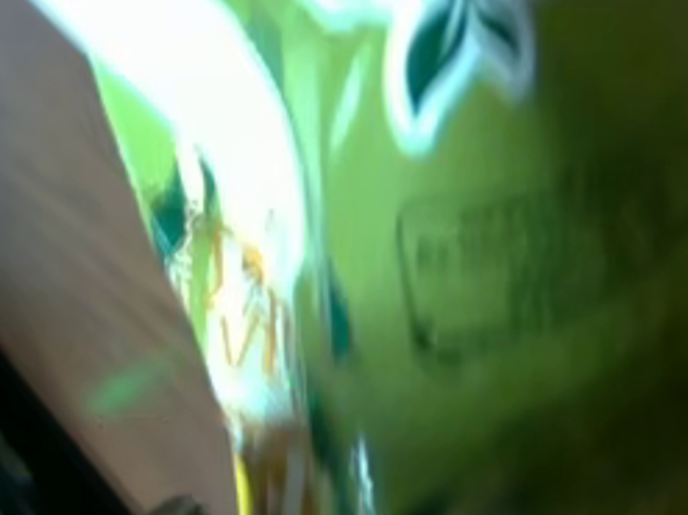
[request] In three-dimensional space, how far apart are pixel 655,57 and pixel 73,154? Tell me briefly.
[reply] Around 187 millimeters.
[request] How far is pixel 672,352 from pixel 382,329? Tell me briefly.
[reply] Around 25 millimeters, point to point.
[request] At what distance from the camera does pixel 491,43 appear? Answer in a sentence.
[reply] Pixel 491,43 sits about 61 millimeters away.
[request] Depth of pixel 519,371 from the viewer? Tell me briefly.
[reply] Around 71 millimeters.
